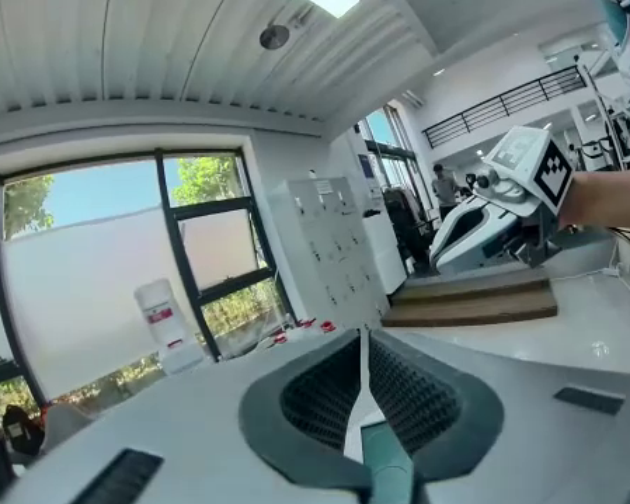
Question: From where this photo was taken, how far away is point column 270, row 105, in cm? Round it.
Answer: It's 312 centimeters away.

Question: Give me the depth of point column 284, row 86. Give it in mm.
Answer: Somewhere near 2707 millimeters.

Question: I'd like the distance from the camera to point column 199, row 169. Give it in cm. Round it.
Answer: It's about 306 centimeters away.

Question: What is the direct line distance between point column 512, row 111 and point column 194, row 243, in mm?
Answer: I get 11813 millimeters.

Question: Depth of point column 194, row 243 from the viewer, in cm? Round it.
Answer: 287 centimeters or so.

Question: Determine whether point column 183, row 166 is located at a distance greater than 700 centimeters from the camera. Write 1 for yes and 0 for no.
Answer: 0

